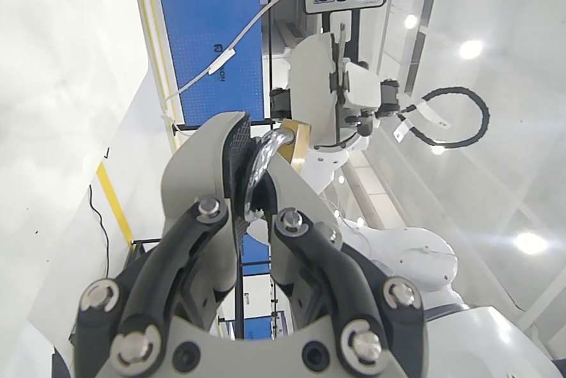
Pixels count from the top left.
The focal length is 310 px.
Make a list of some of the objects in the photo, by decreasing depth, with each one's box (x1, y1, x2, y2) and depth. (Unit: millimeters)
- round ceiling light: [459, 40, 483, 60]; 4302 mm
- round ceiling light: [514, 231, 548, 255]; 3833 mm

